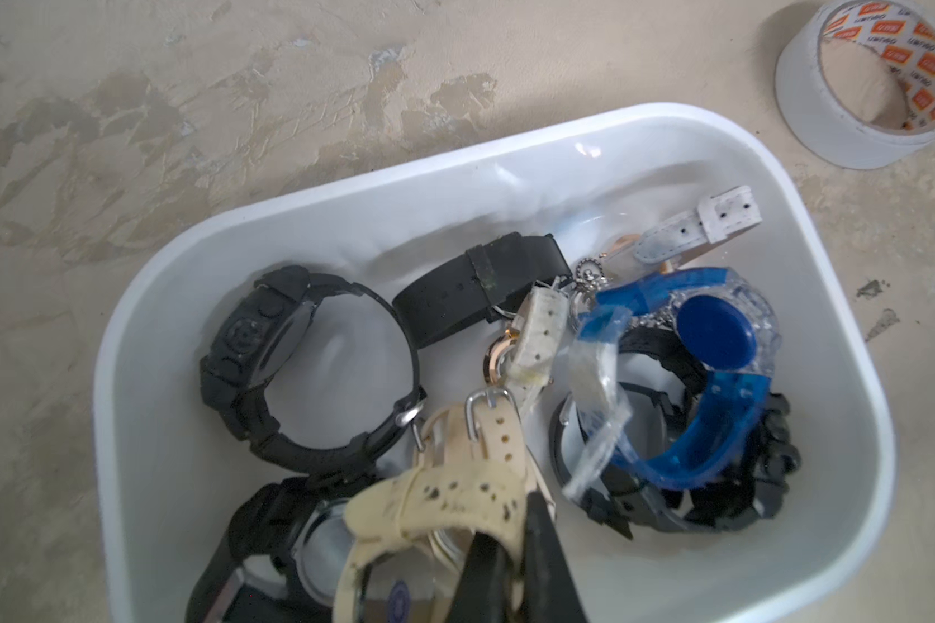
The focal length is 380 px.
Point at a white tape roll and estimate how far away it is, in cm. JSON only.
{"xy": [882, 21], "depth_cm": 21.5}
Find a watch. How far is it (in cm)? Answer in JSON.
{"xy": [260, 336], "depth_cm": 13.0}
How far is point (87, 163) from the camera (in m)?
0.189
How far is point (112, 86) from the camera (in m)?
0.197
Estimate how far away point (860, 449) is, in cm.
12.7
